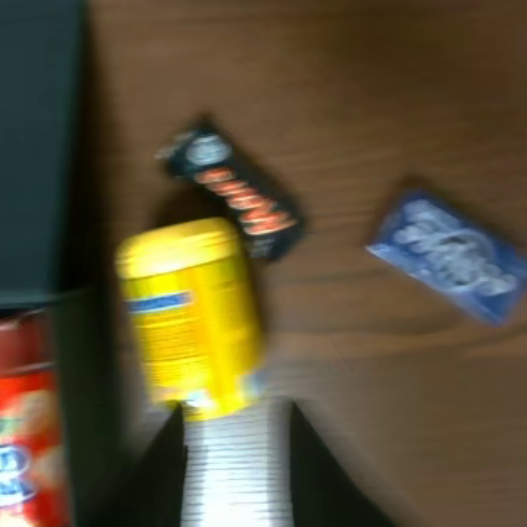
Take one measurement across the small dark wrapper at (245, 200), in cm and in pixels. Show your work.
Physical size ≈ 8.4 cm
Edge pixels: (181, 135), (290, 246)
Size in pixels = sqrt((290 - 181)^2 + (246 - 135)^2) = 156 px
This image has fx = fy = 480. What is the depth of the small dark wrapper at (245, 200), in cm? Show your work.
Distance from the camera = focal length * physical size / size in pixels = 480 * 8.4 / 156 = 25.8 cm
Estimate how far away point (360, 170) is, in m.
0.263
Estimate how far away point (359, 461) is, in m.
0.275
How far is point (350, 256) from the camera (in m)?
0.267
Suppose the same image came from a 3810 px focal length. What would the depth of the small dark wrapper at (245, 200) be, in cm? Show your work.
Distance from the camera = focal length * physical size / size in pixels = 3810 * 8.4 / 156 = 205.2 cm
